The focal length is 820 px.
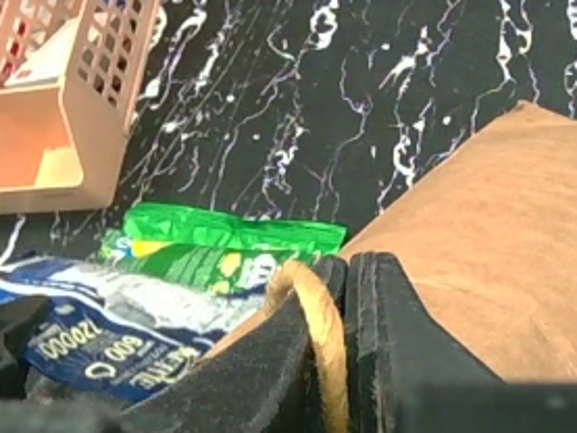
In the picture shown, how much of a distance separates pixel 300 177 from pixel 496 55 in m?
0.176

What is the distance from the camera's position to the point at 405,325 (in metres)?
0.107

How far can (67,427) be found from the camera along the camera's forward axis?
0.038m

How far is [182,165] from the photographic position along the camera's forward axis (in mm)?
676

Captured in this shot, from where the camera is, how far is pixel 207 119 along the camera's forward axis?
2.250ft

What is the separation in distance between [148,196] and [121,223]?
0.030m

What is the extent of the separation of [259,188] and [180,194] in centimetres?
6.8

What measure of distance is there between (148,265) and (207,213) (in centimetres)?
6.0

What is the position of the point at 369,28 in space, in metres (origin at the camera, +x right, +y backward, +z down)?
(0.067, -0.661, -0.154)

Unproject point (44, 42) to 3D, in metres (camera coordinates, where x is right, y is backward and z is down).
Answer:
(-0.208, -0.731, -0.151)

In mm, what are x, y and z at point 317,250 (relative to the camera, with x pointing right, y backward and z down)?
(22, -579, 24)

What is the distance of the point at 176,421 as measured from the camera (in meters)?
0.080

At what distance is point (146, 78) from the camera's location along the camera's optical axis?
0.732 meters

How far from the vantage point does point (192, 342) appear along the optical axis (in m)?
0.488

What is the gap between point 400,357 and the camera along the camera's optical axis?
0.310 ft

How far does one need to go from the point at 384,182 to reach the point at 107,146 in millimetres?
235

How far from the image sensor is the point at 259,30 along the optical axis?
70.6 centimetres

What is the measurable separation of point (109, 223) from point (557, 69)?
1.215ft
